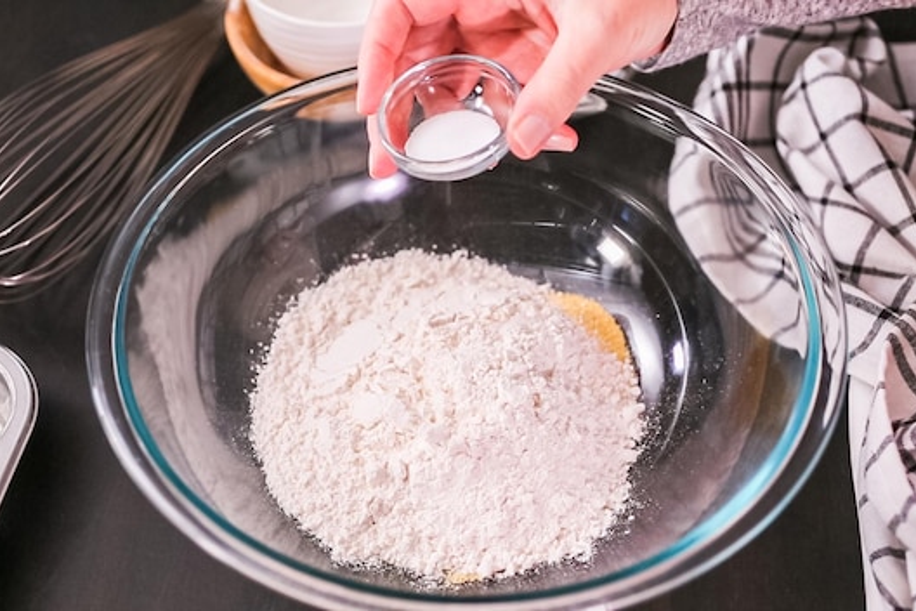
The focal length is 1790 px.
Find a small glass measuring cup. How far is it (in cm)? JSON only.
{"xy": [448, 117], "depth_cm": 73.0}
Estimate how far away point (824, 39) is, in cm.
83.6
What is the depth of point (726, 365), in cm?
71.8
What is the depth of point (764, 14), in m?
0.760
